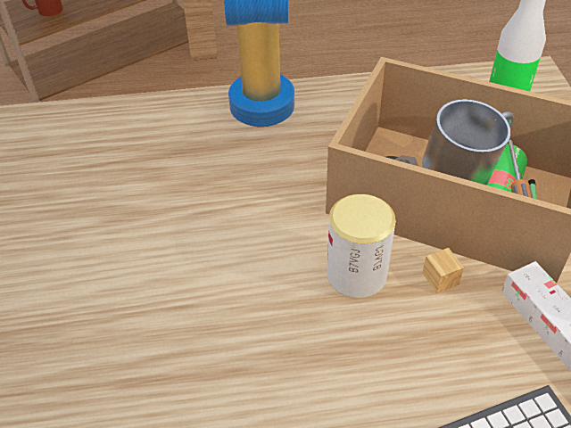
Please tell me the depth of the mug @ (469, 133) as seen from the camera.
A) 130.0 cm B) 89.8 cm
B
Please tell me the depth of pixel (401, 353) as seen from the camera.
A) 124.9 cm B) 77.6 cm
B
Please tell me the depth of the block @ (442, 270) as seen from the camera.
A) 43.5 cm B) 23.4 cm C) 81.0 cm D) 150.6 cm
C
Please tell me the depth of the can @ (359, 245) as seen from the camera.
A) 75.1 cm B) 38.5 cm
A
